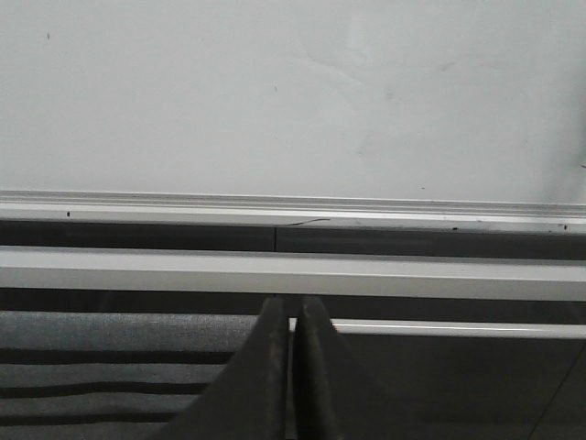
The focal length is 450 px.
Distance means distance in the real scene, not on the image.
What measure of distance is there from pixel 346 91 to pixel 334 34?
0.028 m

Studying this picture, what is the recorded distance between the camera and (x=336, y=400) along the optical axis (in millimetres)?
70

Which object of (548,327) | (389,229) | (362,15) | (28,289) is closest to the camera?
(362,15)

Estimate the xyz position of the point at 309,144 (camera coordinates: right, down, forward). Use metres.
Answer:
(0.008, -0.030, 0.238)

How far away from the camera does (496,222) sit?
0.857 ft

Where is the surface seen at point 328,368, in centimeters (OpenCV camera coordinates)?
(0.6, 2.9, 8.0)

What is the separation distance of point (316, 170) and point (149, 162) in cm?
9.1

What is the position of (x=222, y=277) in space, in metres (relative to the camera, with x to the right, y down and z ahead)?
(-0.045, 0.048, 0.286)

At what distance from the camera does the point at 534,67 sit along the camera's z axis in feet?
0.699

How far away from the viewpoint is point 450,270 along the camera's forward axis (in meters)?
0.289

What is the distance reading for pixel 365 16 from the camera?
0.202m

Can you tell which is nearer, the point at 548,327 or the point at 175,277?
the point at 175,277

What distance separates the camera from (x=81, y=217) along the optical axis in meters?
0.261

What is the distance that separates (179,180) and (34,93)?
8.1 cm

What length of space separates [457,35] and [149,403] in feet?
1.127

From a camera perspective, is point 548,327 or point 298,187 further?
point 548,327

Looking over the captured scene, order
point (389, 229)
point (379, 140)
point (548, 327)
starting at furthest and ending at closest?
point (548, 327) > point (389, 229) > point (379, 140)

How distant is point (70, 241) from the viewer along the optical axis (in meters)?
0.285

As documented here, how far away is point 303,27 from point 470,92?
87 millimetres

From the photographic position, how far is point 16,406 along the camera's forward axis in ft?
1.196

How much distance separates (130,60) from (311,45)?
8.6 cm

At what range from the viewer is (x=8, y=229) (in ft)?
0.899

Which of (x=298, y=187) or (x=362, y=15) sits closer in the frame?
(x=362, y=15)
